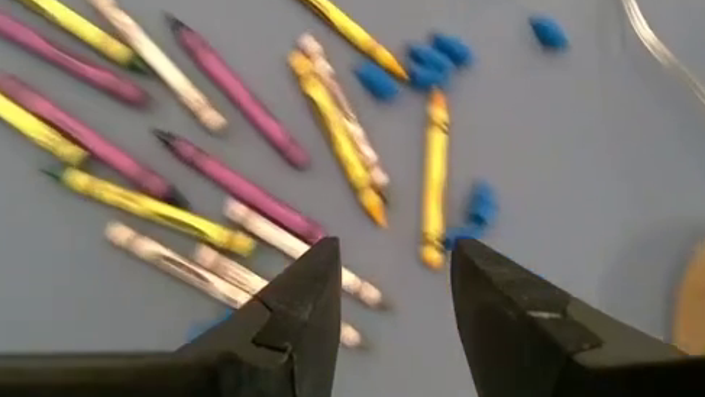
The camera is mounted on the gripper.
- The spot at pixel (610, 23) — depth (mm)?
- It's about 295 mm away.
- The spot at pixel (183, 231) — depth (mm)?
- It's about 202 mm away.
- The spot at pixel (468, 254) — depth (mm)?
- It's about 95 mm away.
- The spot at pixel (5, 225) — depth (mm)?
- It's about 184 mm away.
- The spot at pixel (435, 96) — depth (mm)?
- It's about 246 mm away.
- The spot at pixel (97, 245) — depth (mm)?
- It's about 193 mm away.
